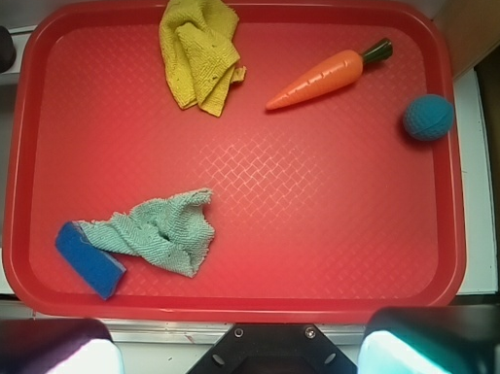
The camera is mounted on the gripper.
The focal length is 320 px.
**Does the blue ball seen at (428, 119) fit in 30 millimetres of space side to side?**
no

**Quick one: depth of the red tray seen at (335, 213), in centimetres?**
About 28.4 centimetres.

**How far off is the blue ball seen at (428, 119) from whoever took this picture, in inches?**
Roughly 10.5 inches from the viewpoint.

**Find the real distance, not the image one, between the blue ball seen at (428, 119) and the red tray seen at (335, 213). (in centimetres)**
About 11.3 centimetres, straight-line.

